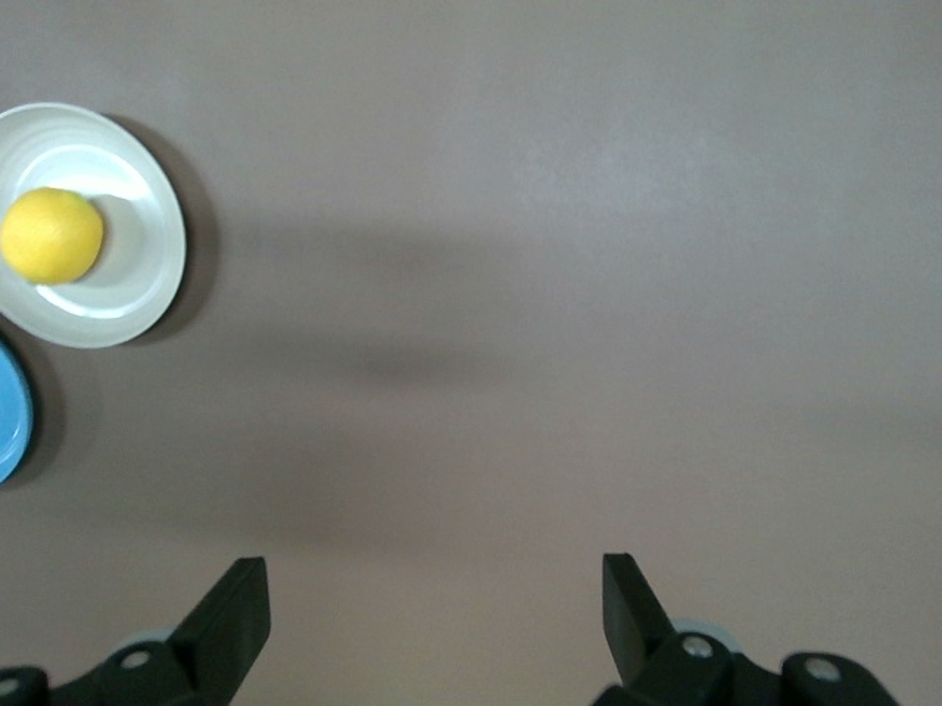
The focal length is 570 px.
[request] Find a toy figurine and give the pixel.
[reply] I'd need a view that shows the toy figurine, and this one doesn't.
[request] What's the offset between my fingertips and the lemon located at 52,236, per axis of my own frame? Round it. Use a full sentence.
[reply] The end effector reaches the lemon located at 52,236 with its fingertips after moving 0.31 m left, 0.12 m up and 0.29 m forward.
